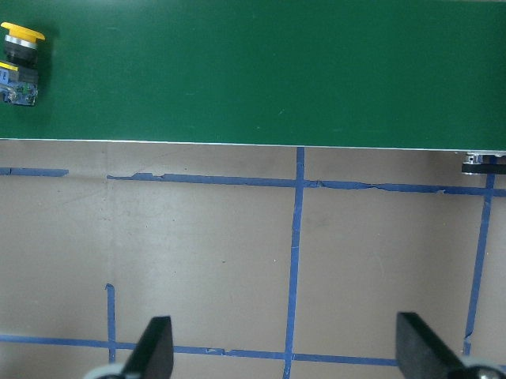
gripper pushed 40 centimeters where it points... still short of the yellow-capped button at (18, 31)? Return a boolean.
false
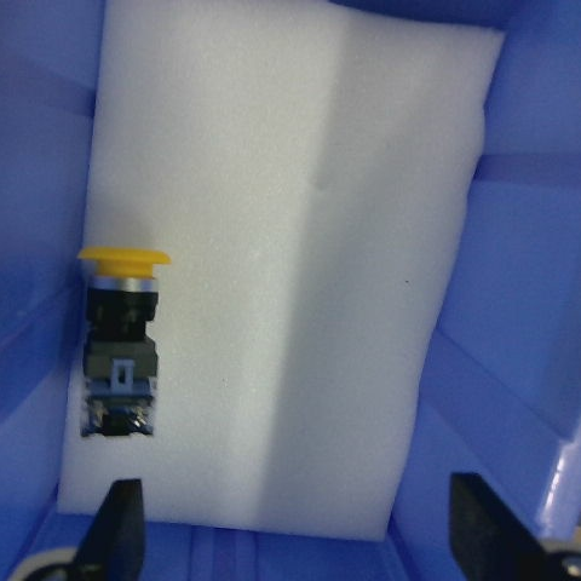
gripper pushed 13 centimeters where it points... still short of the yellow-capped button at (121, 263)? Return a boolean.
false
